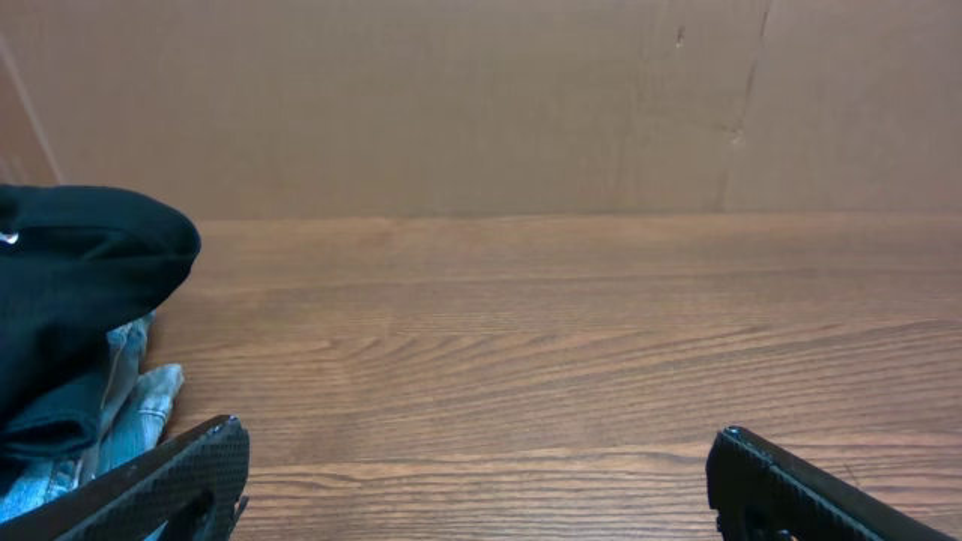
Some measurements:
the black garment at (66, 301) sideways correction: left: 0.19 m
tool tip to the black garment at (66, 301) along axis: 0.12 m
